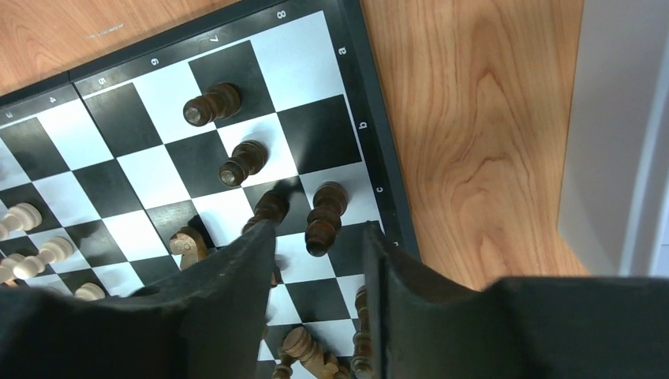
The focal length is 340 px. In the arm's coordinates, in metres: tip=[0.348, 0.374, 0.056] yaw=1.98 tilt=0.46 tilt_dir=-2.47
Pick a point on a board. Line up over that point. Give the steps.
Board: pixel (107, 162)
Where the gripper would land: (317, 228)
Gap right in the picture ≈ -0.119 m
Gap up in the picture ≈ 0.018 m
Picture right, in the arm's axes = (cos(yaw), sin(yaw)) = (cos(1.98), sin(1.98)) = (-0.398, 0.917)
Picture up, in the arm's axes = (-sin(yaw), cos(yaw)) = (-0.917, -0.398)
Move = gap right × picture right + gap up × picture up = -0.119 × (-0.398, 0.917) + 0.018 × (-0.917, -0.398) = (0.031, -0.116) m
Goal = tip + move = (0.348, 0.374) + (0.031, -0.116) = (0.379, 0.258) m
Distance to move = √(0.031² + (-0.116)²) = 0.120 m
Lined up to begin with (within 0.02 m)? 0.120 ≥ 0.02, so no
